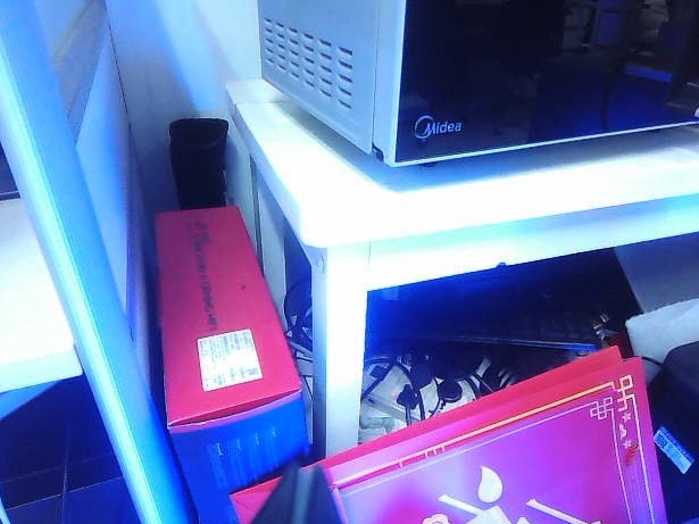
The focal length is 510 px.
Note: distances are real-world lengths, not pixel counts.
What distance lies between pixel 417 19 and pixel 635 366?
0.398 metres

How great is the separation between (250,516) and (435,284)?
0.504 metres

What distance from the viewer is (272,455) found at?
18.05 inches

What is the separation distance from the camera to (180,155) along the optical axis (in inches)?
34.34

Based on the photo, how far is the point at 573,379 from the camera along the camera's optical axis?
0.501 meters

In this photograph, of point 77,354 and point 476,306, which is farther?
point 476,306

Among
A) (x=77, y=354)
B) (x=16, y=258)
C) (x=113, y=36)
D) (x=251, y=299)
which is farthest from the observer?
(x=113, y=36)

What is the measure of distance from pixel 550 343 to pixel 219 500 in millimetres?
505

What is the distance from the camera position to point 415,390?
0.765 metres

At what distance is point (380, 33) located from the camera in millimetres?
350

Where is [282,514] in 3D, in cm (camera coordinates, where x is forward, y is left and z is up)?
(8.1, 1.0, -4.0)

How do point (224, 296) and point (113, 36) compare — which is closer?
point (224, 296)

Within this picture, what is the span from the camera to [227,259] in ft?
1.984

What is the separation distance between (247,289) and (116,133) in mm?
243

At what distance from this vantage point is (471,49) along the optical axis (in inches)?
13.95

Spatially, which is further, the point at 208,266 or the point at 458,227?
the point at 208,266

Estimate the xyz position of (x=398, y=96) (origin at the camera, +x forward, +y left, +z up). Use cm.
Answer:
(34.9, -3.3, 11.2)

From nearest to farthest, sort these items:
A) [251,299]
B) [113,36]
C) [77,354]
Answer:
[77,354] → [251,299] → [113,36]

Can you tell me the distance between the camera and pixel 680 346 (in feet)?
2.072

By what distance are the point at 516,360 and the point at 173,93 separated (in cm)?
71.9

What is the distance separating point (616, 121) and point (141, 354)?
44.8 centimetres

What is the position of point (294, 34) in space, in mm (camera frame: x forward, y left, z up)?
(505, 53, 221)

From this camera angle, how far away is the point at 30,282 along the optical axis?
40.2cm
